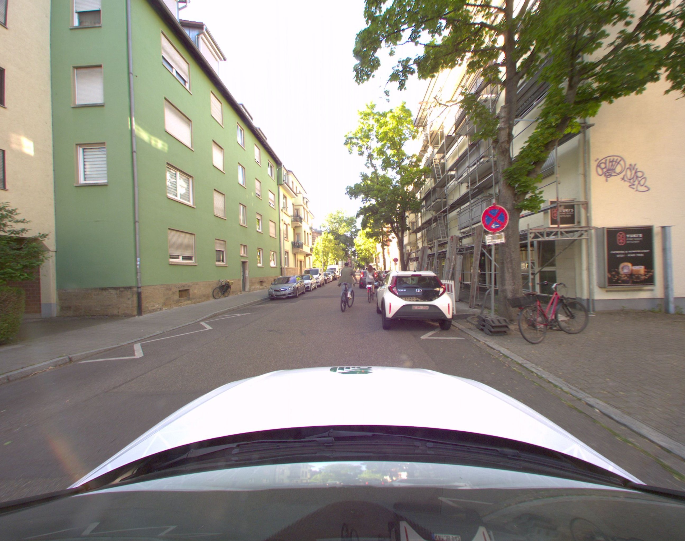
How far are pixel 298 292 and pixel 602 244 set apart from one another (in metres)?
14.0

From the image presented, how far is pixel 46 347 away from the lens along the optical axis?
6008 millimetres

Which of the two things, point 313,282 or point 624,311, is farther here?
point 313,282

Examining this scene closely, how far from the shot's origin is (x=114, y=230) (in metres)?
9.70

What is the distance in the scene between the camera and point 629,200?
23.3 ft

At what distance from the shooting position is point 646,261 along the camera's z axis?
22.3 feet

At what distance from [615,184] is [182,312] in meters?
15.3

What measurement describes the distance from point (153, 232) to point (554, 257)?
14.7 m

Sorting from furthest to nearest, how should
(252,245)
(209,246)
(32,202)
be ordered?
(252,245) → (209,246) → (32,202)

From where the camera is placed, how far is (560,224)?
7472 millimetres

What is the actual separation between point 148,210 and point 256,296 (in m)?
8.14

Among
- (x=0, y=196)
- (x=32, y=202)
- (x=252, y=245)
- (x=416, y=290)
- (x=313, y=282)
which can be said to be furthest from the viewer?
(x=313, y=282)

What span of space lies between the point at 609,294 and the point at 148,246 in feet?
51.7

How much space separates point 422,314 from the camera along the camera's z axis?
620 cm

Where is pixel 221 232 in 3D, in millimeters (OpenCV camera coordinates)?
(-7884, -2259, 16022)

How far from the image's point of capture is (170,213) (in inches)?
461

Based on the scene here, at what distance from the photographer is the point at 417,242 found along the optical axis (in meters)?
28.0

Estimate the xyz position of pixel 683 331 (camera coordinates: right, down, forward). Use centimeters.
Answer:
(638, 117, 486)

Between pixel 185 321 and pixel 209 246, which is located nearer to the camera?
pixel 185 321

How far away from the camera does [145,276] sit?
10.2 meters

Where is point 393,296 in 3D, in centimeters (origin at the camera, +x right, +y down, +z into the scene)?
(116, 68, 641)

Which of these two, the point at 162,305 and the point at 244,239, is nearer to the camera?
the point at 162,305

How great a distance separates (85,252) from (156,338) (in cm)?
595
